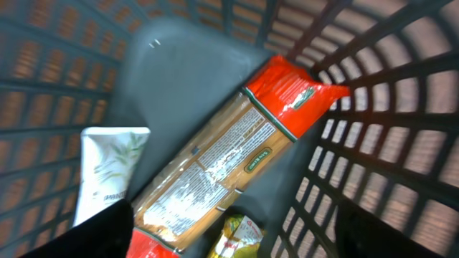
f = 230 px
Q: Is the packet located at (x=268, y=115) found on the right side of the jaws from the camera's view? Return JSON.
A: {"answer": true}
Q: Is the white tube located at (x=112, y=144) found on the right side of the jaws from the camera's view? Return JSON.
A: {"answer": false}
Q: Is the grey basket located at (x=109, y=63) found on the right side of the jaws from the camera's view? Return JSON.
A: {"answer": false}
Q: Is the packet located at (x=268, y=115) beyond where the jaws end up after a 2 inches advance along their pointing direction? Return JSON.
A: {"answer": true}
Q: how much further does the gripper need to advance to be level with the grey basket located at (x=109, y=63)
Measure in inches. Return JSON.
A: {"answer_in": 6.7}
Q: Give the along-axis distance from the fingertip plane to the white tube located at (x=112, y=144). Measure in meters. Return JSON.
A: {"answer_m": 0.127}
